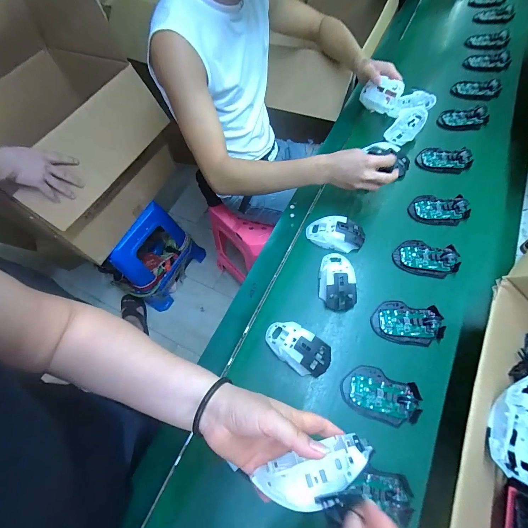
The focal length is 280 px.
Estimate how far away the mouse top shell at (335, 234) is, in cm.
56.8
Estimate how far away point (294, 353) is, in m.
0.458
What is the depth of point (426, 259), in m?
0.532
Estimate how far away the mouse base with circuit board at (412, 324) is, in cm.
48.6
